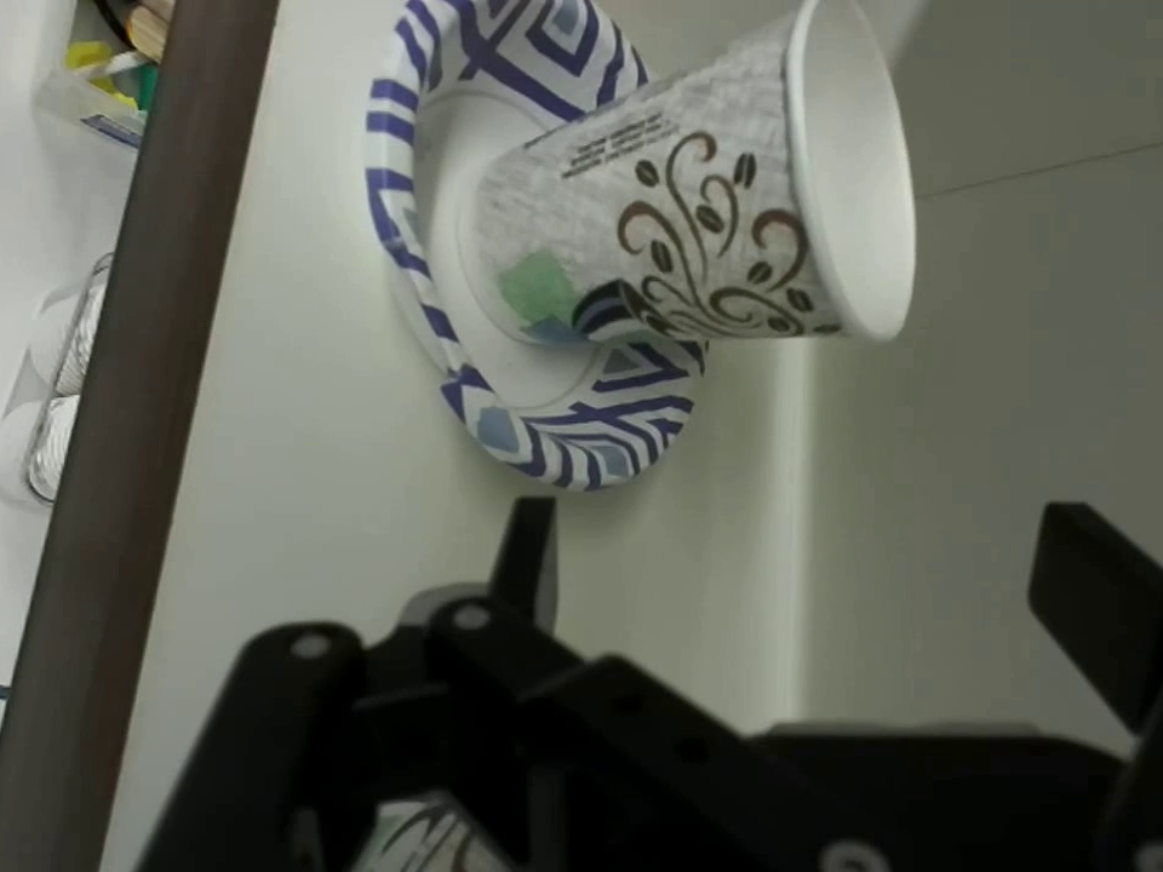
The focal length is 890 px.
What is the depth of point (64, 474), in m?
0.22
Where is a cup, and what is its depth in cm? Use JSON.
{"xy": [695, 216], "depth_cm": 22.0}
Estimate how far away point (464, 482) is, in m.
0.26
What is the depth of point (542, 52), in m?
0.27
